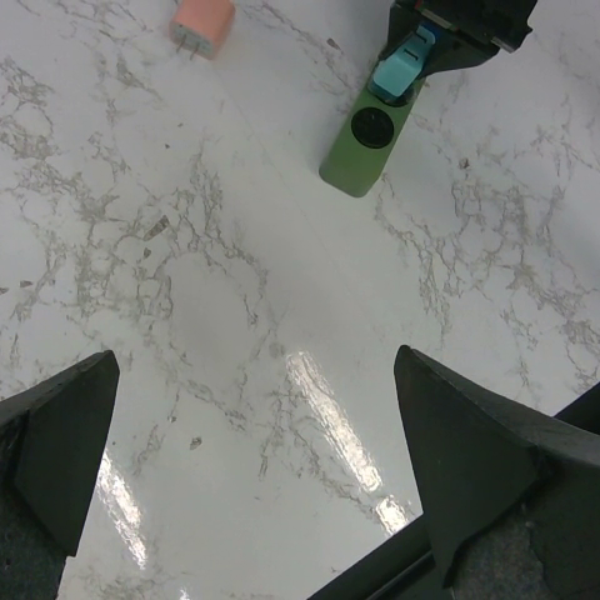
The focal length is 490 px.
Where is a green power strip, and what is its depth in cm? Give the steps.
Position in the image: (354, 163)
Edge pixels: (348, 117), (394, 142)
Size in the image = sqrt((394 - 348)^2 + (142 - 117)^2) = 52 px
Physical size ≈ 4.3 cm
Distance from the camera = focal length * physical size / size in the image = 490 * 4.3 / 52 = 40.5 cm
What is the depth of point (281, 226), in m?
0.406
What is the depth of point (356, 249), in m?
0.413
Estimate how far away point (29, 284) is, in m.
0.365
